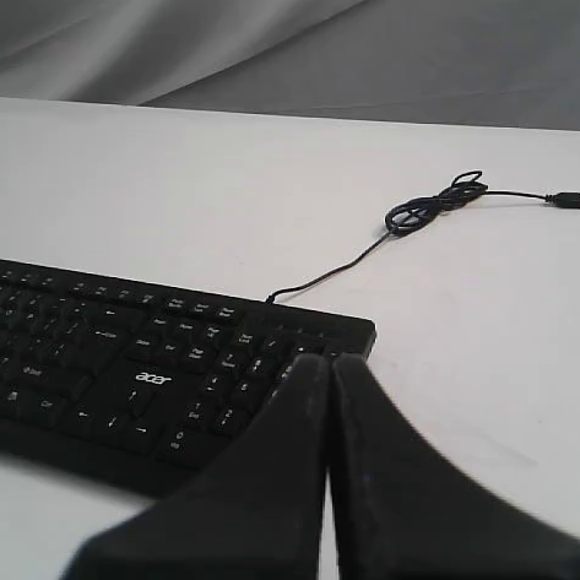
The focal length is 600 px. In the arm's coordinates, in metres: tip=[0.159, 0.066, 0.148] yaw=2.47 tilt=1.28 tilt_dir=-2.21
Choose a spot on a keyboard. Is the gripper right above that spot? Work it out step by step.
Keyboard: pixel (114, 361)
Where the gripper would land: below the picture
Gap right in the picture ~ -0.141 m
Gap up in the picture ~ 0.182 m
Picture right, in the arm's axes = (cos(yaw), sin(yaw)) = (cos(2.47), sin(2.47)) = (-0.783, 0.622)
Picture up, in the arm's axes = (-sin(yaw), cos(yaw)) = (-0.622, -0.783)
Move = gap right * picture right + gap up * picture up = -0.141 * (-0.783, 0.622) + 0.182 * (-0.622, -0.783) = (-0.003, -0.230) m
New position = tip + move = (0.159, 0.066) + (-0.003, -0.230) = (0.156, -0.164) m
Length of the move = sqrt((-0.003)**2 + (-0.230)**2) = 0.230 m
Lined up (within 0.02 m)? 0.230 >= 0.02, so no
